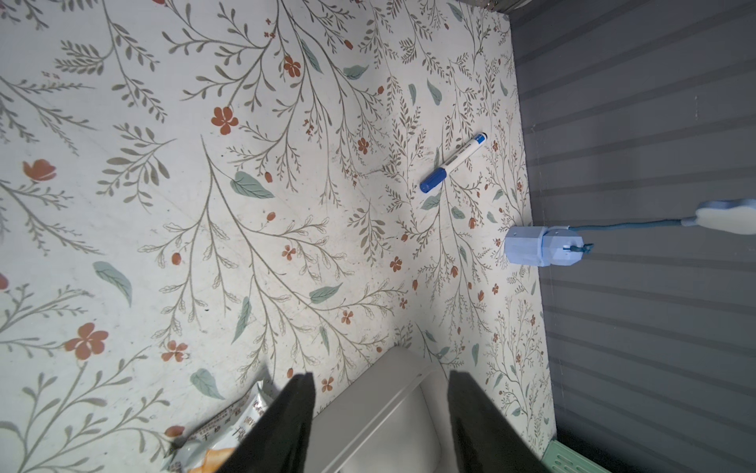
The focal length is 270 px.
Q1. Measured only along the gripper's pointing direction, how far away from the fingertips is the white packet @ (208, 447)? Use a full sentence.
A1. The approach-axis offset between the TCP and the white packet @ (208, 447) is 44 mm.

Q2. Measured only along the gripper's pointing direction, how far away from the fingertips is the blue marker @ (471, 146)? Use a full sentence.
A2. The approach-axis offset between the TCP and the blue marker @ (471, 146) is 309 mm.

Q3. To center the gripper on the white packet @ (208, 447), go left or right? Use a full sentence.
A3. To reach the white packet @ (208, 447), the hand has to go left.

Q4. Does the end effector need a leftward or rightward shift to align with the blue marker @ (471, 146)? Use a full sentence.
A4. To line up with the blue marker @ (471, 146), the gripper must shift right.

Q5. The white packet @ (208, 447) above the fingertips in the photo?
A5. No.

